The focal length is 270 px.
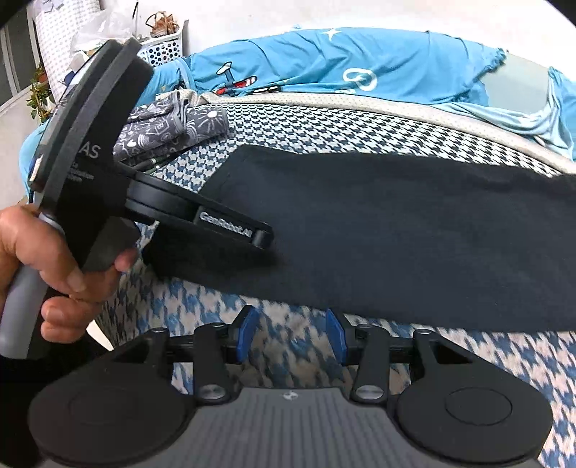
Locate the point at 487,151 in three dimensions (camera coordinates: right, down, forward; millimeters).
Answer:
(291, -144, 294)

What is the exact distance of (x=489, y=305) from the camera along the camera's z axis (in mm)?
148

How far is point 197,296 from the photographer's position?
20.1 cm

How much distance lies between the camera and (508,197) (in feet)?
0.651

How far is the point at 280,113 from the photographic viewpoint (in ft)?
1.607

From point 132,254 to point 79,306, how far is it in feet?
0.166

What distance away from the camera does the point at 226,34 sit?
2.092ft

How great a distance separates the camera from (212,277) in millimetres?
209

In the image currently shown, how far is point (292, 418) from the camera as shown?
0.048 m

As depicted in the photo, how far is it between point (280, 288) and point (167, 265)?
11.0 centimetres

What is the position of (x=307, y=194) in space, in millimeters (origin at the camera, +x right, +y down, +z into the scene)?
(17, -53, 254)

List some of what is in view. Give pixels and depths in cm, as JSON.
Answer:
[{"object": "black garment", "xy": [396, 234], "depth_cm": 20.0}, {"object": "white perforated basket", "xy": [162, 46], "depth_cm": 65.9}]

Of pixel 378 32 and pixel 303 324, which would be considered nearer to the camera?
pixel 303 324

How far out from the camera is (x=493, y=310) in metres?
0.145

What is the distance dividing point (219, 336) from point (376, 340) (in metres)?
0.055

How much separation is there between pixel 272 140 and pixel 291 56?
11.38 inches

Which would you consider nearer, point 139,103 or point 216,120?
point 216,120

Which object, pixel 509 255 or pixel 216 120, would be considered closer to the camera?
pixel 509 255
